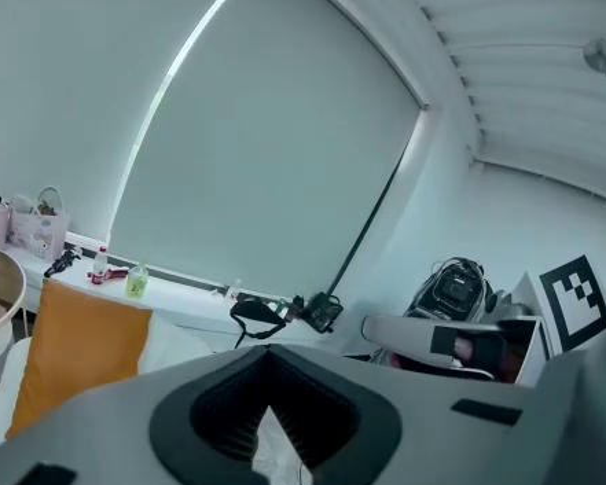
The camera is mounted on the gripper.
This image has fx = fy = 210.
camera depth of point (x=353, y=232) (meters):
1.737
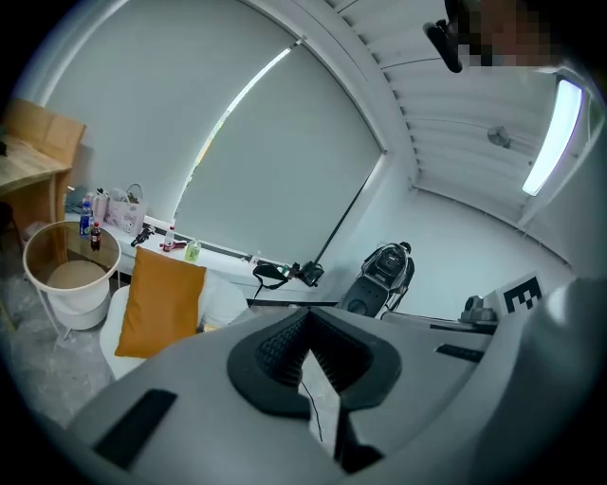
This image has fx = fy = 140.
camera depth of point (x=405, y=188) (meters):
2.142
